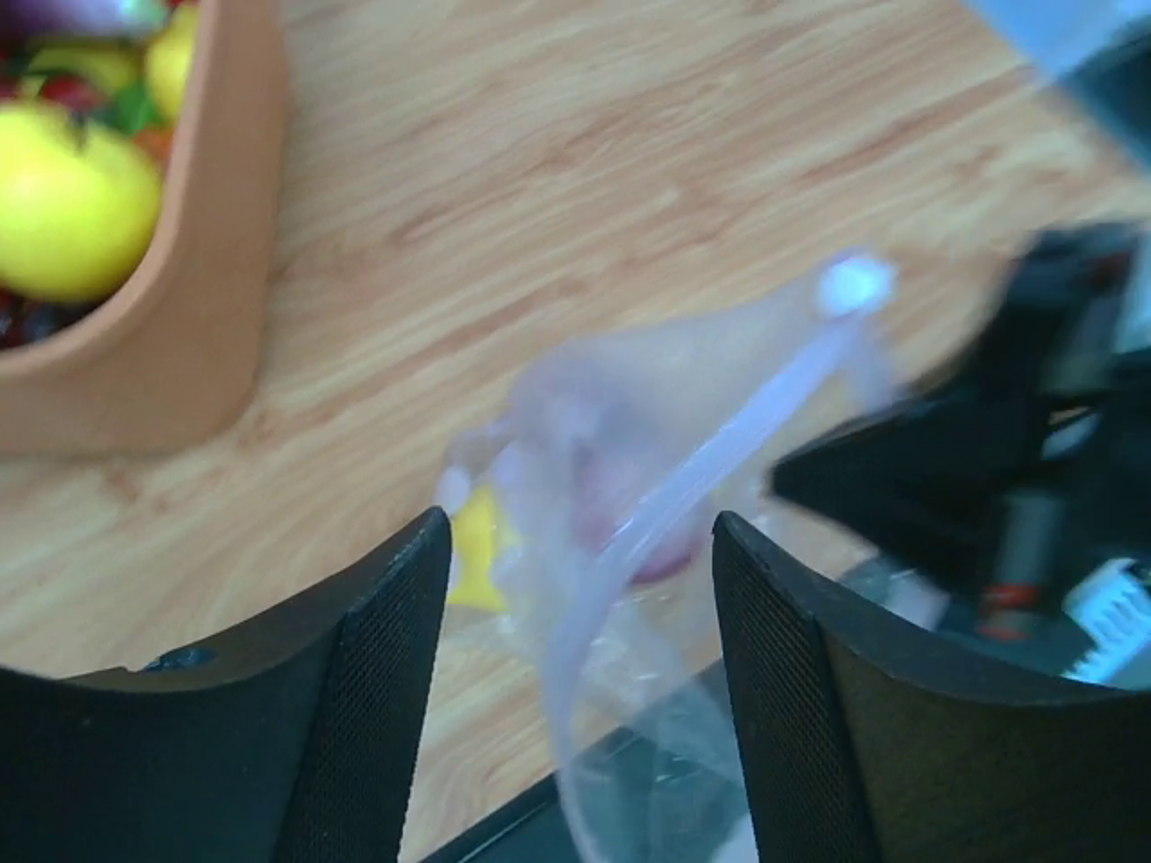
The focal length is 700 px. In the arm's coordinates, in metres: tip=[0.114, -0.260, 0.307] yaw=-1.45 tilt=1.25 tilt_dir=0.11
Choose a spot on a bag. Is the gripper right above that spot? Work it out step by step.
Bag: pixel (585, 498)
Going straight down, the gripper lands at: (558, 654)
Error right in the picture ≈ 0.014 m
Error up in the picture ≈ 0.094 m
Picture right, in the arm's axes = (cos(yaw), sin(yaw)) = (cos(-1.45), sin(-1.45)) = (0.121, -0.993)
Picture up, in the arm's axes = (-sin(yaw), cos(yaw)) = (0.993, 0.121)
Move = error right × picture right + error up × picture up = 0.014 × (0.121, -0.993) + 0.094 × (0.993, 0.121) = (0.095, -0.003) m
Goal = tip + move = (0.114, -0.260) + (0.095, -0.003) = (0.209, -0.263) m
Length of the move = √(0.095² + (-0.003)²) = 0.095 m
Lined up (within 0.02 m)? 0.095 ≥ 0.02, so no
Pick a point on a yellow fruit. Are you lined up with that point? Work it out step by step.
Yellow fruit: pixel (81, 189)
Going straight down, the gripper lands at: (558, 654)
Error right in the picture ≈ -0.203 m
Error up in the picture ≈ 0.163 m
Picture right, in the arm's axes = (cos(yaw), sin(yaw)) = (cos(-1.45), sin(-1.45)) = (0.121, -0.993)
Picture up, in the arm's axes = (-sin(yaw), cos(yaw)) = (0.993, 0.121)
Move = error right × picture right + error up × picture up = -0.203 × (0.121, -0.993) + 0.163 × (0.993, 0.121) = (0.137, 0.221) m
Goal = tip + move = (0.114, -0.260) + (0.137, 0.221) = (0.251, -0.039) m
Length of the move = √(0.137² + 0.221²) = 0.260 m
Lined up (within 0.02 m)? 0.260 ≥ 0.02, so no
